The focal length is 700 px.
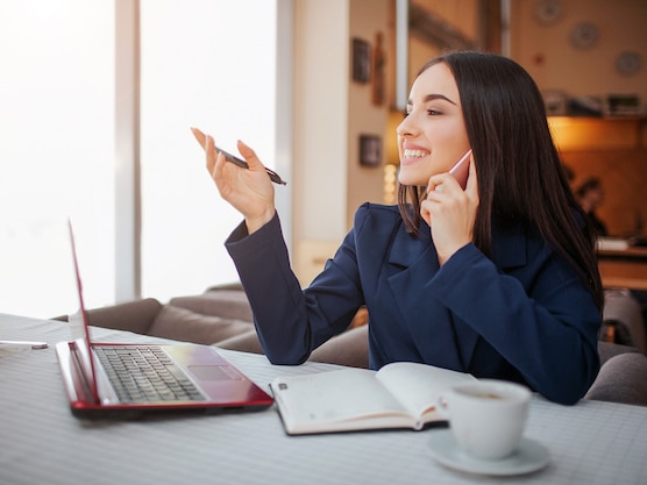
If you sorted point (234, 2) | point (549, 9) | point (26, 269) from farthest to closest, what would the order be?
point (549, 9), point (234, 2), point (26, 269)

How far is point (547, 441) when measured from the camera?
34.8 inches

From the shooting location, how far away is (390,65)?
19.2ft

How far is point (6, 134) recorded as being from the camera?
124 inches

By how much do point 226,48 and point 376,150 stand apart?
1.38m

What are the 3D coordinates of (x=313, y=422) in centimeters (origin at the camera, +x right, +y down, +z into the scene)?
(-1, 23, 88)

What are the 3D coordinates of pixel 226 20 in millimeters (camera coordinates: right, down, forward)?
(-645, -1475, 4647)

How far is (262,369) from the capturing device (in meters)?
1.25

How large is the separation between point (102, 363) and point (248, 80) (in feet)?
13.2

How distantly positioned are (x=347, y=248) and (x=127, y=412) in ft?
2.48

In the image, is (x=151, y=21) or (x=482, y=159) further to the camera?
(x=151, y=21)

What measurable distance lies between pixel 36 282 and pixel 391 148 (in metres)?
3.30

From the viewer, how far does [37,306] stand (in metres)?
3.36

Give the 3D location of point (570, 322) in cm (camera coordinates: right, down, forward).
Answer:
(41, 13, 117)

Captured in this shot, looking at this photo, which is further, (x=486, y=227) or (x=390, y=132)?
(x=390, y=132)

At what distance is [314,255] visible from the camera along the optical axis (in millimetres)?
5055

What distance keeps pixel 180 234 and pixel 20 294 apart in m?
1.25

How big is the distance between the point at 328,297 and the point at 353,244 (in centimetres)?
14

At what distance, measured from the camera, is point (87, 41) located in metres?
3.62

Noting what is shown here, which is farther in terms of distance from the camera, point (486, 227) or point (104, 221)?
point (104, 221)

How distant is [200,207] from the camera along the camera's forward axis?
14.7 ft

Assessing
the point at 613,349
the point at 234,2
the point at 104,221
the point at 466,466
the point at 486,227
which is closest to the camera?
the point at 466,466

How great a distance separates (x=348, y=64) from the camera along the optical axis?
4.94 meters
